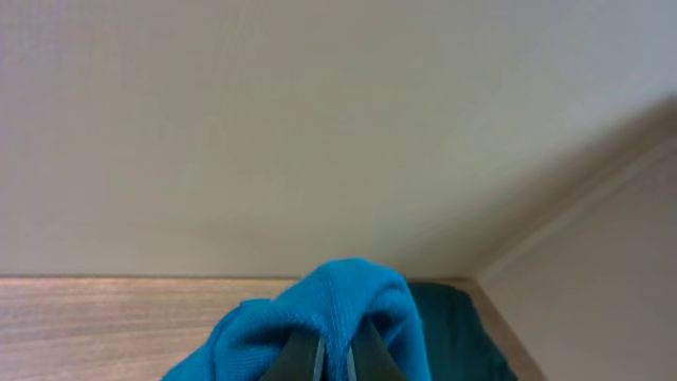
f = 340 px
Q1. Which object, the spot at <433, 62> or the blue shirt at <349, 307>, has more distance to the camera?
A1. The spot at <433, 62>.

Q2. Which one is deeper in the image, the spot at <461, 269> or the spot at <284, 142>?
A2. The spot at <461, 269>.

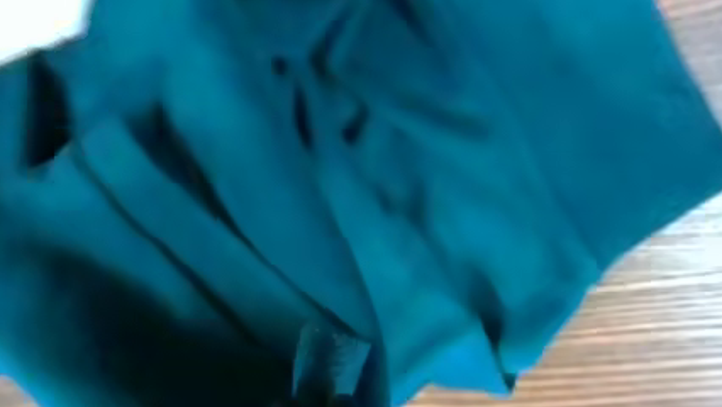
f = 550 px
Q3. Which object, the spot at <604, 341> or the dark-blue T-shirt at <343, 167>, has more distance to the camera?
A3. The spot at <604, 341>.

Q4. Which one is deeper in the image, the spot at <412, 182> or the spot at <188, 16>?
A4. The spot at <412, 182>.

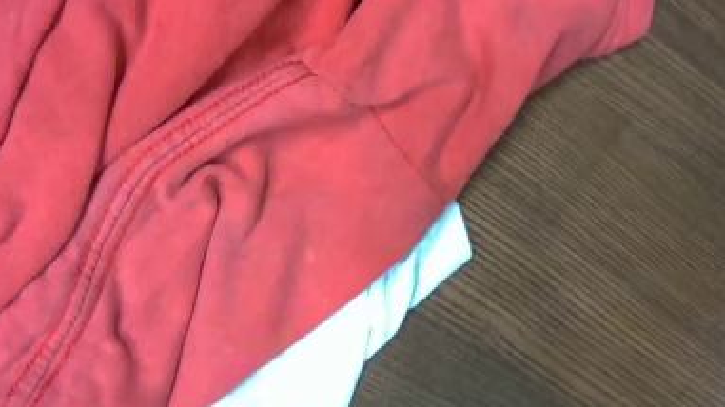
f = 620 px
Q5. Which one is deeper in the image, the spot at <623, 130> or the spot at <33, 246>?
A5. The spot at <623, 130>.

